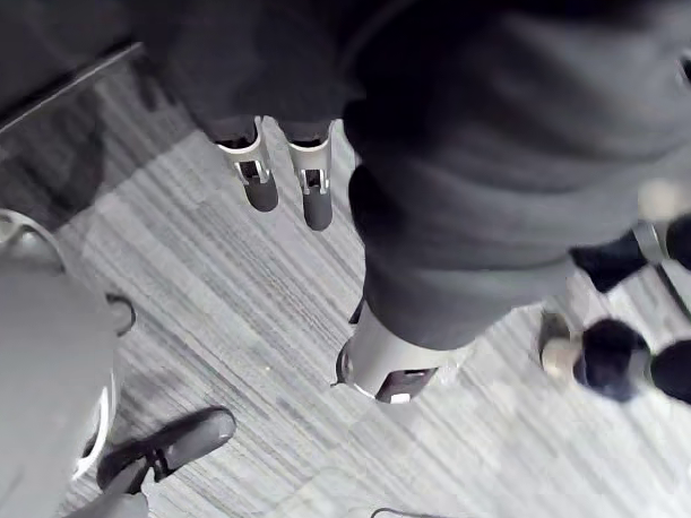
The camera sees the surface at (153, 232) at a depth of 23.3in.
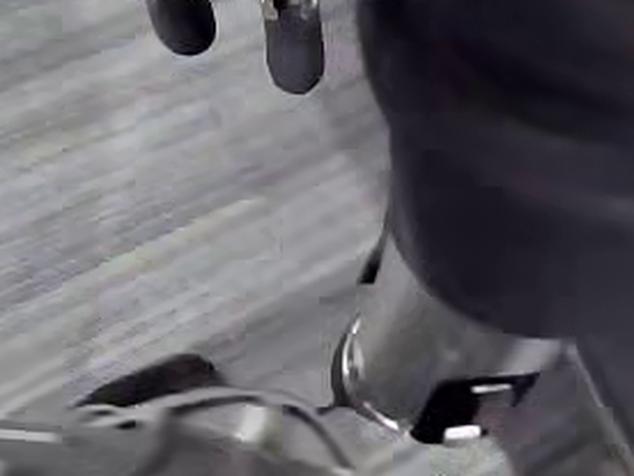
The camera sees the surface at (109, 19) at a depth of 27.6in.
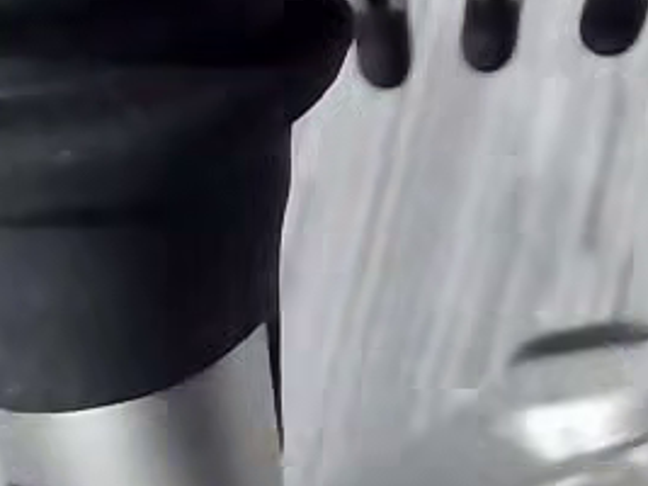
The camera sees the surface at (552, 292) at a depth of 22.3in.
